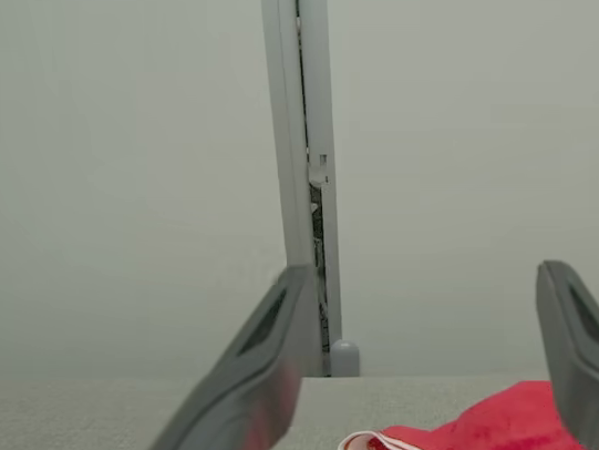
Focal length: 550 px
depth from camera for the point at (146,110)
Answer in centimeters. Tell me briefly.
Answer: From the lens, the point at (146,110) is about 69.1 centimeters away.
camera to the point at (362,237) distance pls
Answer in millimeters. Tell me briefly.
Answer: The distance between the lens and the point at (362,237) is 706 millimeters.
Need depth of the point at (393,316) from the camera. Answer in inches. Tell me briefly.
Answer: The point at (393,316) sits 28.9 inches from the camera.
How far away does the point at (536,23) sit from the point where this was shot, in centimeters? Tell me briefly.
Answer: The point at (536,23) lies at roughly 58.6 centimeters from the camera.
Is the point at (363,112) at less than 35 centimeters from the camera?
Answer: no
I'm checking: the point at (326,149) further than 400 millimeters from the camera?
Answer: yes
